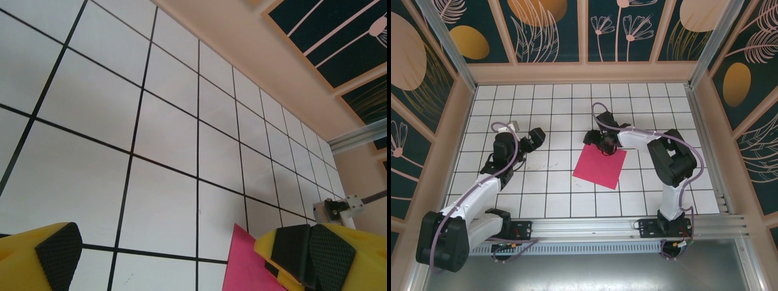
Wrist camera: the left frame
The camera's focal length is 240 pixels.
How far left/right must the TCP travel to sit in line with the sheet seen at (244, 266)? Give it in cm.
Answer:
6.9 centimeters to the right to line up with the sheet seen at (244, 266).
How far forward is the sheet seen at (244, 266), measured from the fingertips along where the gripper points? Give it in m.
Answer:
Around 0.146 meters to go.
